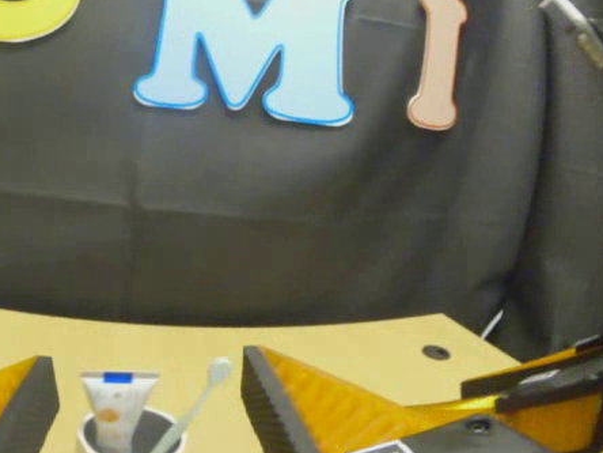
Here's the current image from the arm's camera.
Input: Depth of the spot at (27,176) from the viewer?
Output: Somewhere near 63.4 centimeters.
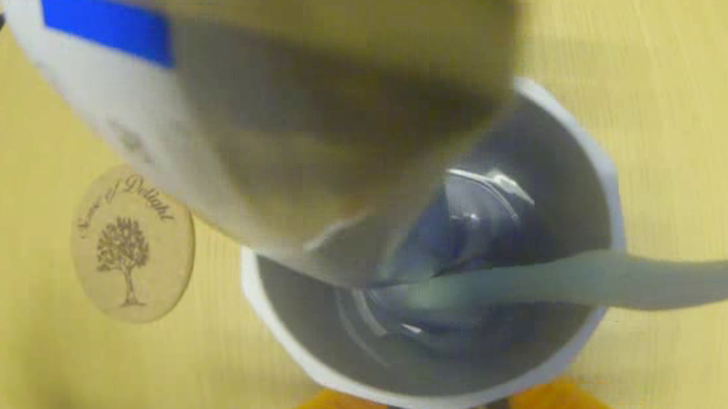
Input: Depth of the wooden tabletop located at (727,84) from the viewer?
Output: Somewhere near 14.5 centimeters.
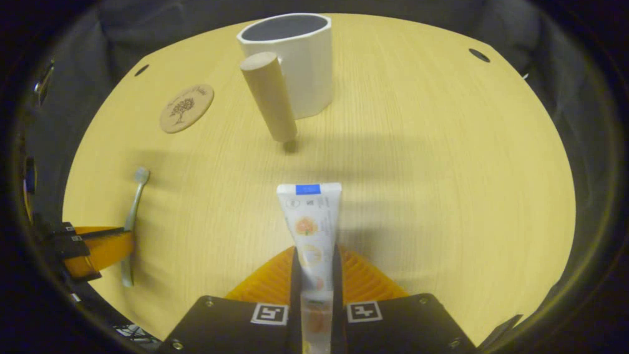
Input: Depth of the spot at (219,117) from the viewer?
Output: Somewhere near 19.9 centimeters.
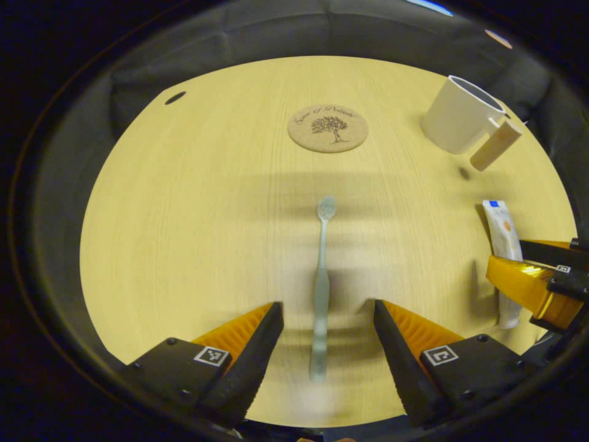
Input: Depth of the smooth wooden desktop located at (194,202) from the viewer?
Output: Somewhere near 19.0 centimeters.
